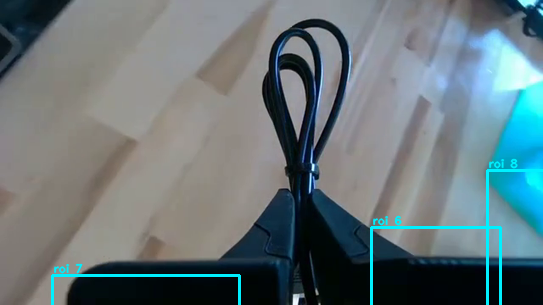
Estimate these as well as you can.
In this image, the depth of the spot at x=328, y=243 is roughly 3 inches.
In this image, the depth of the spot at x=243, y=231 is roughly 9 inches.
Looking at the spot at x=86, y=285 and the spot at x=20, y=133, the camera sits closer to the spot at x=86, y=285.
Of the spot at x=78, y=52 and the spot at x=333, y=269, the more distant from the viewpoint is the spot at x=78, y=52.
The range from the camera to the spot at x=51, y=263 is 7 inches.
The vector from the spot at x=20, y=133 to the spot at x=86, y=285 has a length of 8 inches.
